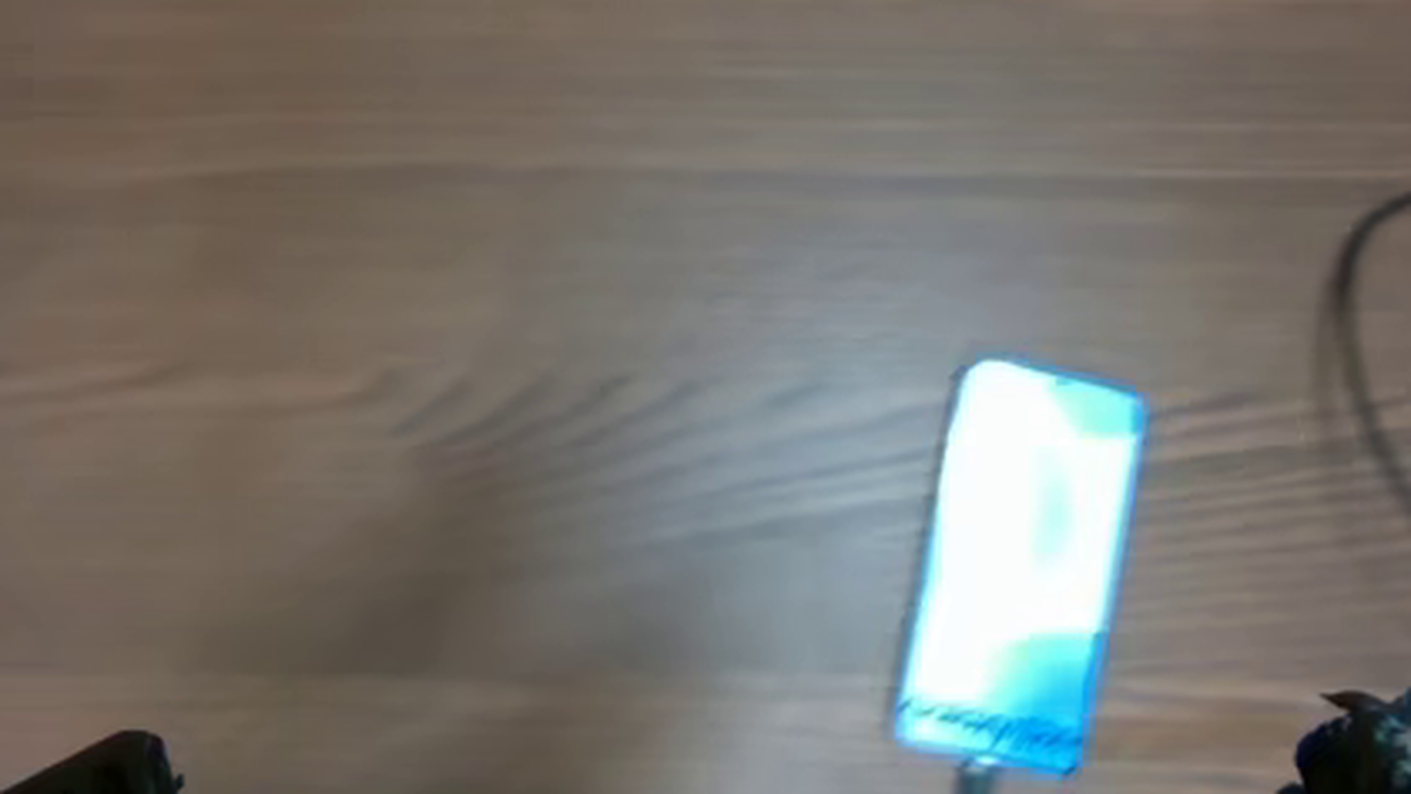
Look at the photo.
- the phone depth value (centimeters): 44
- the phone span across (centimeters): 8
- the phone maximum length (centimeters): 16
